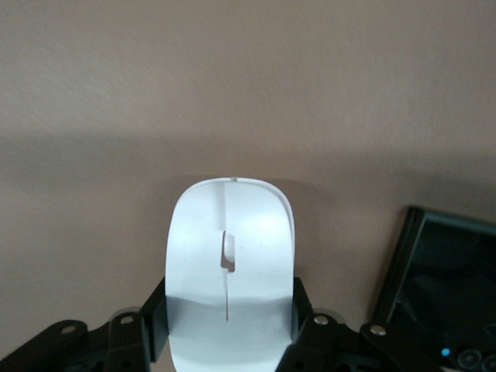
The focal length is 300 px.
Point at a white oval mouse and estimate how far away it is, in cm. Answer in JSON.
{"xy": [229, 260], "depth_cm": 12.8}
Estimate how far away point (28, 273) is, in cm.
17.8
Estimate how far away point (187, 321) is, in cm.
13.2
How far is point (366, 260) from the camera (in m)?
0.17
